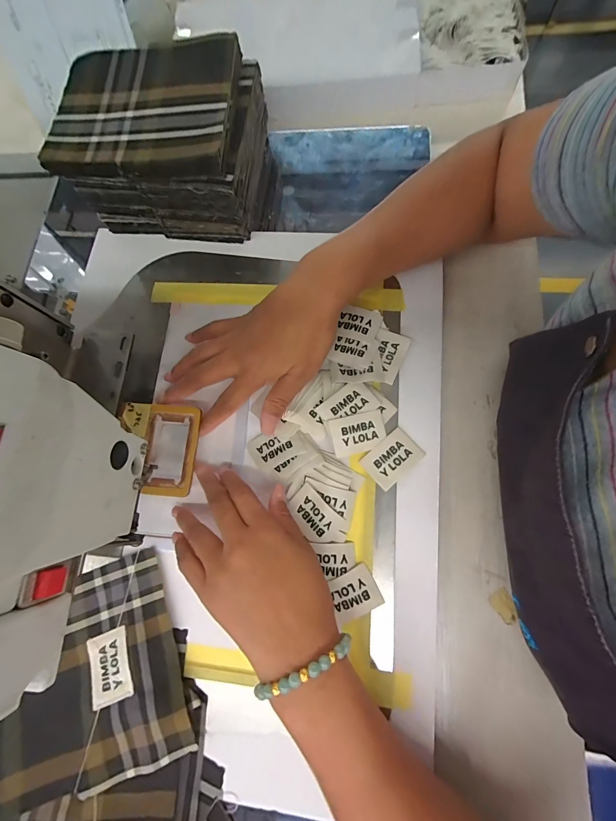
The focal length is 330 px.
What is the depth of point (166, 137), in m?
0.300
